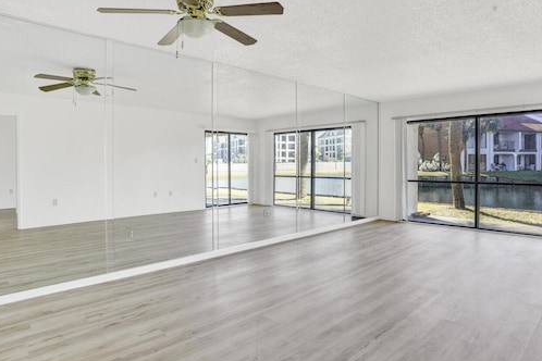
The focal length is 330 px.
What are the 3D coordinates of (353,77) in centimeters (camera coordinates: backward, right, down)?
(-510, 129, -161)

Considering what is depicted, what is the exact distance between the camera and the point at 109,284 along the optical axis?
3.49 metres

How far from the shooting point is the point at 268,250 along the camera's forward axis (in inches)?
187

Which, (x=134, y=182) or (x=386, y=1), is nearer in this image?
(x=386, y=1)

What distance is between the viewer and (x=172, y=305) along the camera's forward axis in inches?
115

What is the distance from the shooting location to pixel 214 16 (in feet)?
9.73

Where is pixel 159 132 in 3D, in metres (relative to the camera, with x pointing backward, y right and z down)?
(-4.64, -1.51, -0.67)

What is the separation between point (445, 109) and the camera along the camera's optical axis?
603cm

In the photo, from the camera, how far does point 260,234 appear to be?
515cm

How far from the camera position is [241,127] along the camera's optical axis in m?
5.17

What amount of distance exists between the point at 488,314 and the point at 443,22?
2.58 metres

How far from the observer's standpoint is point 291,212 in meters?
5.79

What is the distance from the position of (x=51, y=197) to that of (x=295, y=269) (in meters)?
2.83

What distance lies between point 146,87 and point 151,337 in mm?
3127

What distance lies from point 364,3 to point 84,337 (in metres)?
3.29

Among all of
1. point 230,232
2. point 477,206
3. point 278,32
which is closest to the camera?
point 278,32

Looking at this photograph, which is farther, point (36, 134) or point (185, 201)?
point (185, 201)

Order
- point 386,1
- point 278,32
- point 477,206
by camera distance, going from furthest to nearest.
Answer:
point 477,206 → point 278,32 → point 386,1

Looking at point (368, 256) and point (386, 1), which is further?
point (368, 256)

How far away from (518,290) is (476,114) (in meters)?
3.66

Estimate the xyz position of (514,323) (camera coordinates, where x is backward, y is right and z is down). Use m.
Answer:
(-2.43, 1.82, 1.07)

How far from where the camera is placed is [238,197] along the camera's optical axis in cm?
510

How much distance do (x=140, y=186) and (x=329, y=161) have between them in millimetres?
3566
